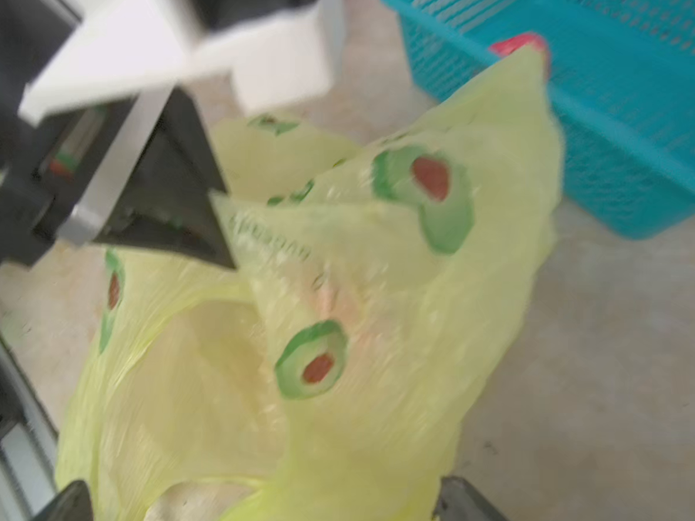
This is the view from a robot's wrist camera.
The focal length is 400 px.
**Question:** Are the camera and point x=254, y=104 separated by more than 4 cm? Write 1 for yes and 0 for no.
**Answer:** 1

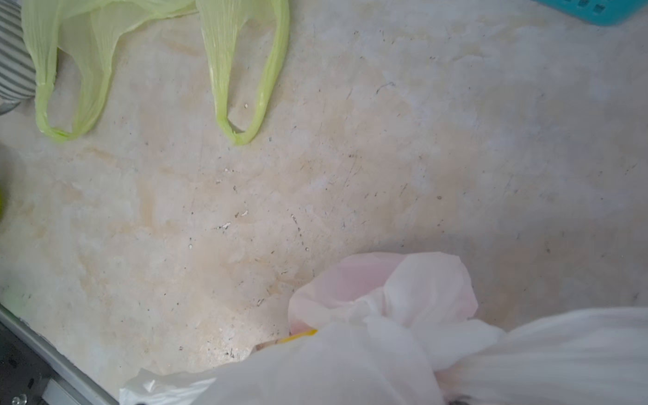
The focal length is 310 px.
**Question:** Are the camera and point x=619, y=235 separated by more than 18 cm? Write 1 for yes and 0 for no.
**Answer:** 1

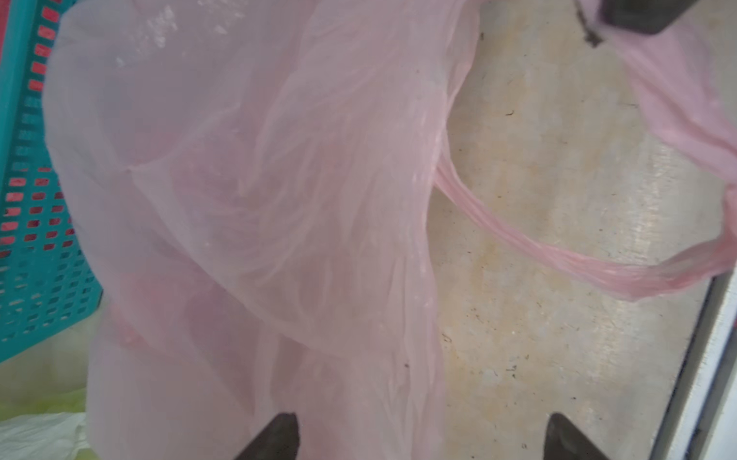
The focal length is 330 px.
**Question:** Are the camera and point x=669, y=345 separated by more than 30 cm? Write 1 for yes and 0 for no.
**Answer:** 0

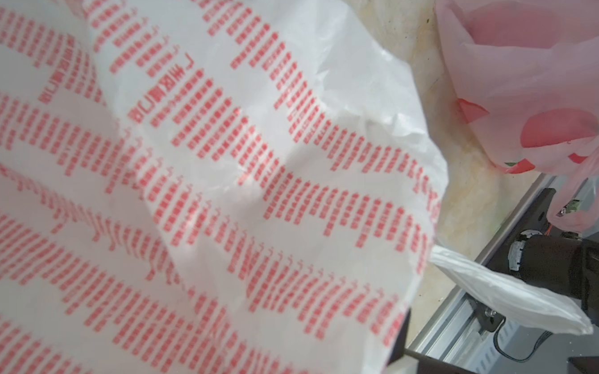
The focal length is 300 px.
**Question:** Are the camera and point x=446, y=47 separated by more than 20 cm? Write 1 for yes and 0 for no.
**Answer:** 1

